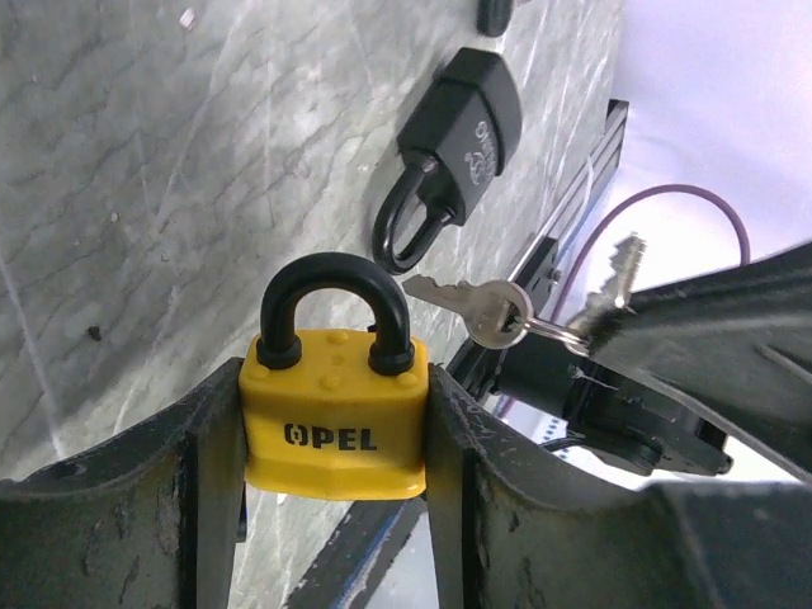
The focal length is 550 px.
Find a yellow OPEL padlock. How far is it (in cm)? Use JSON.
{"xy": [331, 381], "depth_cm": 12.5}
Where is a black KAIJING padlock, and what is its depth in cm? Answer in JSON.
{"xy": [459, 136], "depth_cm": 20.4}
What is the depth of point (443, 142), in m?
0.200
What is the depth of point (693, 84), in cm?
47.8
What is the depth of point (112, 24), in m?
0.111
